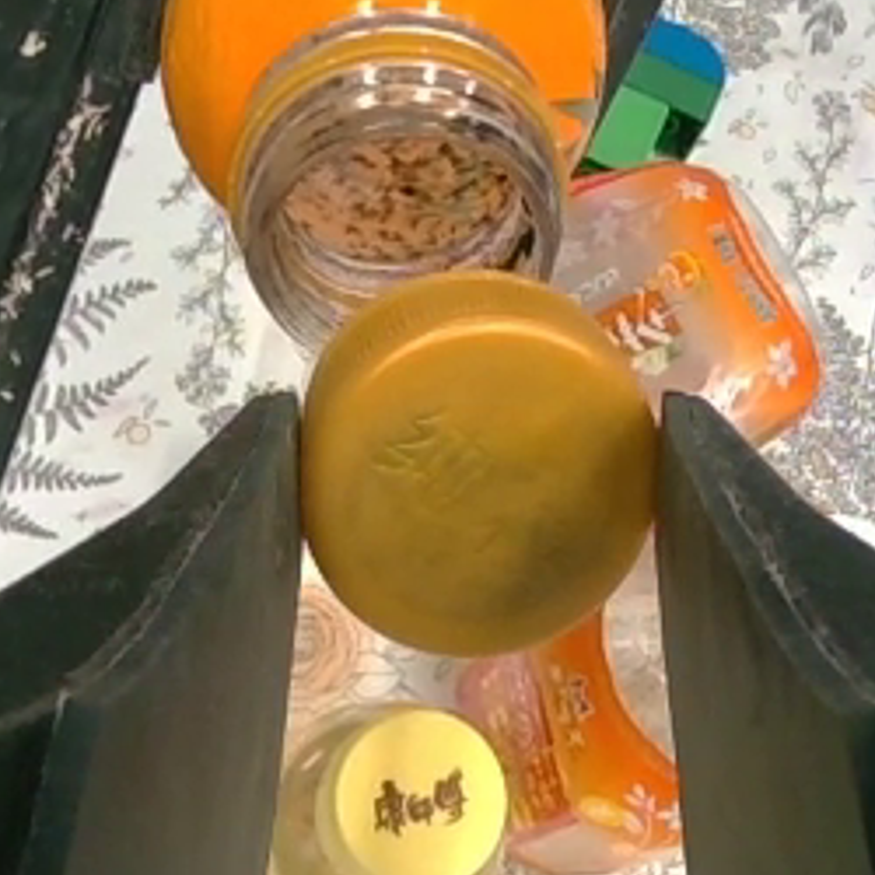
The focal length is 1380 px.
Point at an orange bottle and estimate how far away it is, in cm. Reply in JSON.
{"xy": [383, 19], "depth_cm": 16.3}
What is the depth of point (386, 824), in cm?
22.4
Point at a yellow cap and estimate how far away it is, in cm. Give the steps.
Pixel: (477, 428)
Edge pixels: (479, 274), (479, 652)
Size in pixels = 652 - 274 = 378 px
Real size: about 4.0 cm
Depth = focal length * real size / size in pixels = 1380 * 4.0 / 378 = 14.6 cm
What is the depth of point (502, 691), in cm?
36.8
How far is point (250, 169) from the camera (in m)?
0.157
